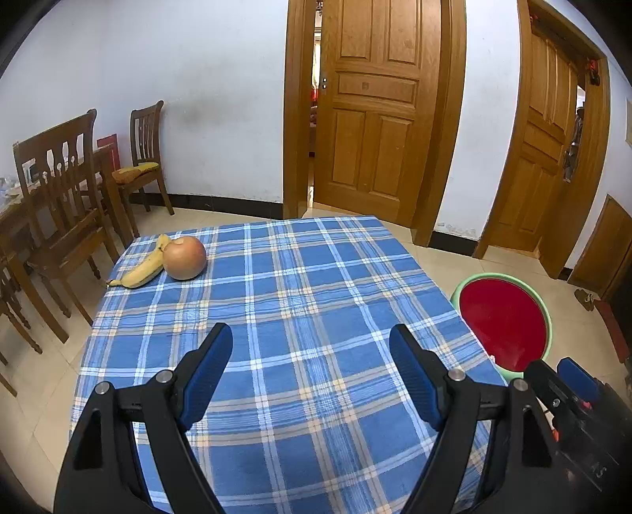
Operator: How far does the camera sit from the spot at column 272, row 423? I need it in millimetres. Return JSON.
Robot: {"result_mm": 198}
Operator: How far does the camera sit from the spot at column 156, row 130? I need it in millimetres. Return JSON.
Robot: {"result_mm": 1264}
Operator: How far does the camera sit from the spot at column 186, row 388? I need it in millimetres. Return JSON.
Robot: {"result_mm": 65}
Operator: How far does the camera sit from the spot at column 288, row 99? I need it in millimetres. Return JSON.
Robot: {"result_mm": 1134}
